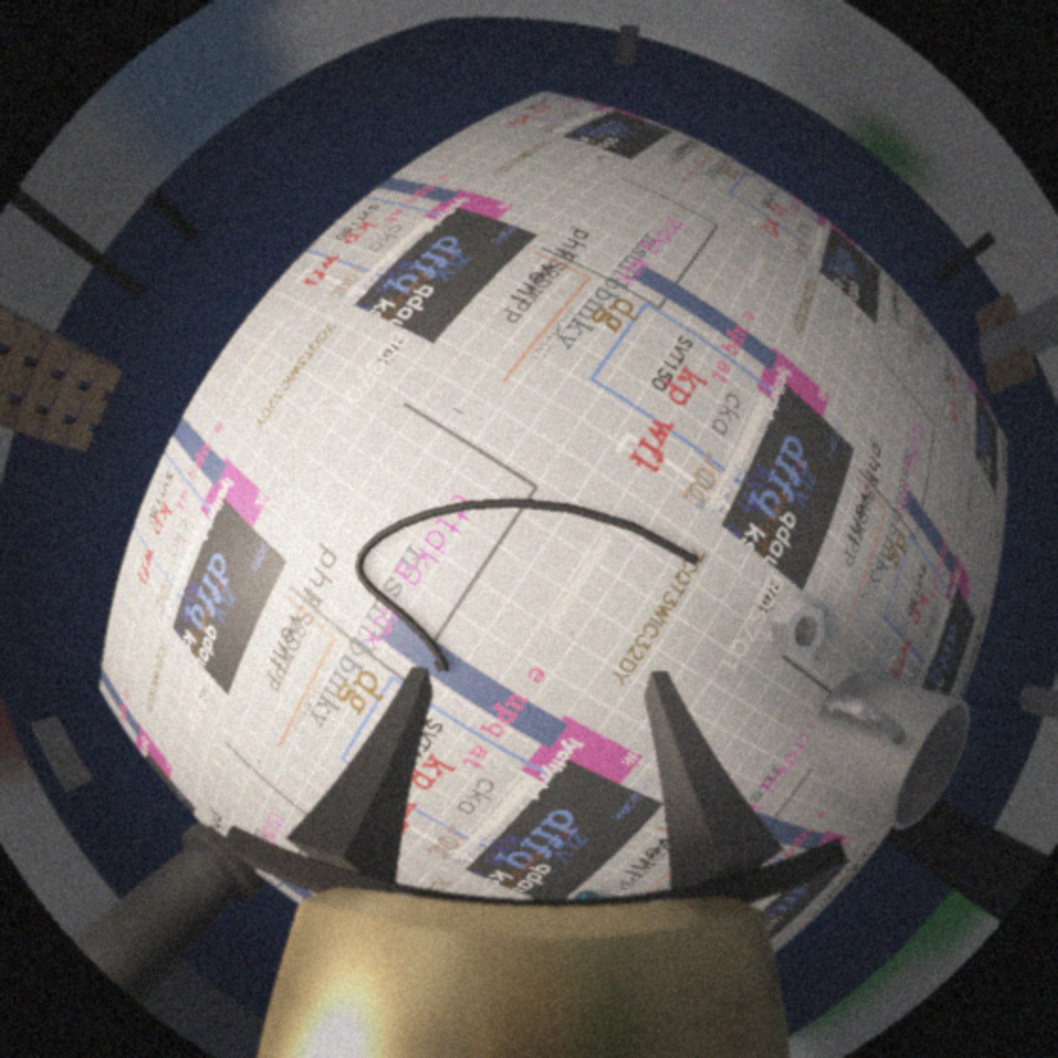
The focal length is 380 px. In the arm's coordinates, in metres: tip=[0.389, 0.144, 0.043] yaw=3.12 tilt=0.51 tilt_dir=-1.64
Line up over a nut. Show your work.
Nut: pixel (807, 630)
Where the gripper would land: (534, 622)
Offset right in the picture ~ 0.177 m
Offset up in the picture ~ -0.013 m
Picture right, in the arm's axes = (cos(yaw), sin(yaw)) = (cos(3.12), sin(3.12)) = (-1.000, 0.022)
Picture up, in the arm's axes = (-sin(yaw), cos(yaw)) = (-0.022, -1.000)
Move = offset right * picture right + offset up * picture up = 0.177 * (-1.000, 0.022) + (-0.013) * (-0.022, -1.000) = (-0.177, 0.017) m
Target = tip + move = (0.389, 0.144) + (-0.177, 0.017) = (0.212, 0.161) m
Distance to move = sqrt((-0.177)**2 + 0.017**2) = 0.178 m
Lined up before moving (within 0.02 m)? 0.178 >= 0.02, so no
